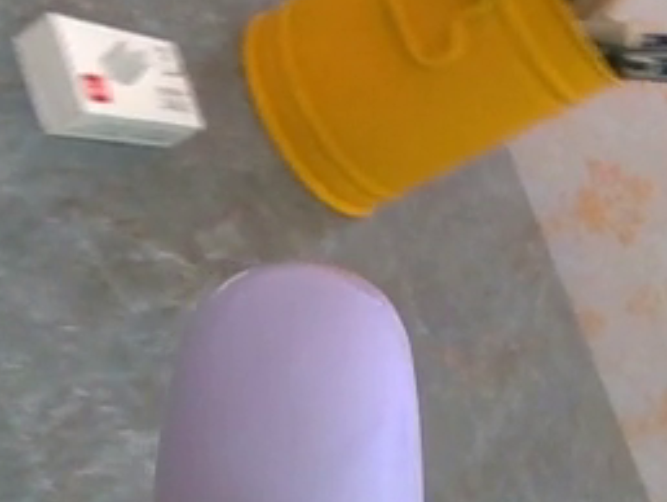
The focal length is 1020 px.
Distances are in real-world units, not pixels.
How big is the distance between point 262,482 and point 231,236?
0.26m

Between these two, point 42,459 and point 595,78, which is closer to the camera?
point 42,459

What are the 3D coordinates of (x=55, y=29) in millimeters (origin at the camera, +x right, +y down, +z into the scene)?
(-75, -59, 269)

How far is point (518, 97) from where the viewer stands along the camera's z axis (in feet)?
1.16

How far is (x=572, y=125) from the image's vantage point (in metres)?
0.68

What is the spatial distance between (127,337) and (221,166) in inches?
3.64

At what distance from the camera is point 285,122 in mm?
376

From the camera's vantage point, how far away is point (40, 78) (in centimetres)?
27.1

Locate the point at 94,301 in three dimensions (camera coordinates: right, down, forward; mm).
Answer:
(-62, 13, 260)

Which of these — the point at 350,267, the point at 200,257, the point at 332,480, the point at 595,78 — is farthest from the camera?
the point at 350,267

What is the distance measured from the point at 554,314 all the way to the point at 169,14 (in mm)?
310

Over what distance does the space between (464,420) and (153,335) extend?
183mm

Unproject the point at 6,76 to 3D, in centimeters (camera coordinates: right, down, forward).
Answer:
(-8.8, -4.7, 26.7)

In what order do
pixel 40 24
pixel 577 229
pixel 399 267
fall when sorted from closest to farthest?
pixel 40 24 < pixel 399 267 < pixel 577 229

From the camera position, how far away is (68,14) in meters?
0.30

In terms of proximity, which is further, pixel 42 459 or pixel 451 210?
pixel 451 210

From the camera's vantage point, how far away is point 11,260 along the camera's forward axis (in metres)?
0.24

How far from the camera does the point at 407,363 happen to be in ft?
0.26

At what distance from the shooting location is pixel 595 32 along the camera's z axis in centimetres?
36.5

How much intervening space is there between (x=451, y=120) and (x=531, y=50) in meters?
0.04

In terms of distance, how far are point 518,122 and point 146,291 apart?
15.9cm

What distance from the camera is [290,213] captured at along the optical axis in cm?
36.9

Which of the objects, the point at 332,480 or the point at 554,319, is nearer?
the point at 332,480
